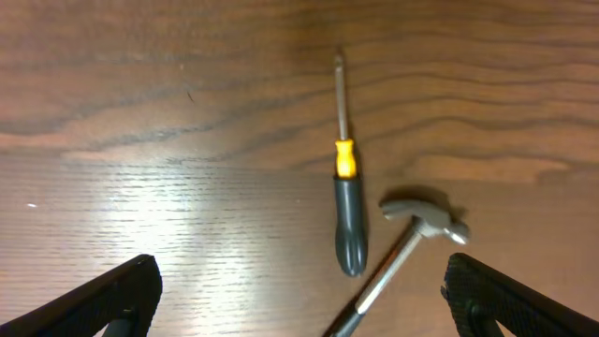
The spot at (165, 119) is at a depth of 18.7 cm.
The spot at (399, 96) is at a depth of 19.3 cm.
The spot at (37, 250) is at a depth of 21.1 cm.
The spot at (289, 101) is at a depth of 18.9 cm.
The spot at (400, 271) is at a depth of 23.9 cm.
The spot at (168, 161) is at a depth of 19.6 cm.
